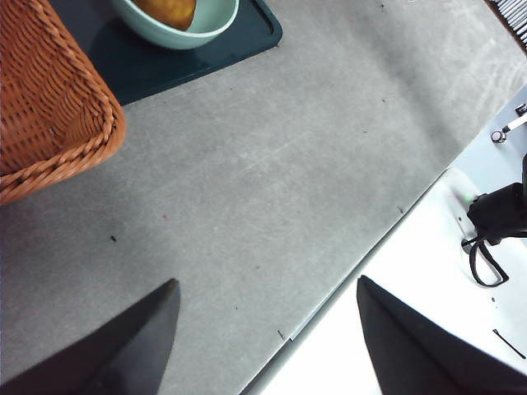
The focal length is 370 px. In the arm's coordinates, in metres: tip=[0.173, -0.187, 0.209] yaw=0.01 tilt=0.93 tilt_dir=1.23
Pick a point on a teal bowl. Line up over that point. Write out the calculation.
Teal bowl: at (215, 16)
Where the gripper would land: (166, 350)
Gap right in the image ≈ 0.001 m
Gap up in the image ≈ 0.301 m
Image right, in the arm's axes = (cos(yaw), sin(yaw)) = (cos(0.01), sin(0.01)) = (1.000, 0.010)
Image up, in the arm's axes = (-sin(yaw), cos(yaw)) = (-0.010, 1.000)
Move = gap right × image right + gap up × image up = 0.001 × (1.000, 0.010) + 0.301 × (-0.010, 1.000) = (-0.002, 0.301) m
Goal = tip + move = (0.173, -0.187) + (-0.002, 0.301) = (0.171, 0.114) m
Length of the move = √((-0.002)² + 0.301²) = 0.301 m
Lined up to begin with (within 0.02 m)? 0.301 ≥ 0.02, so no
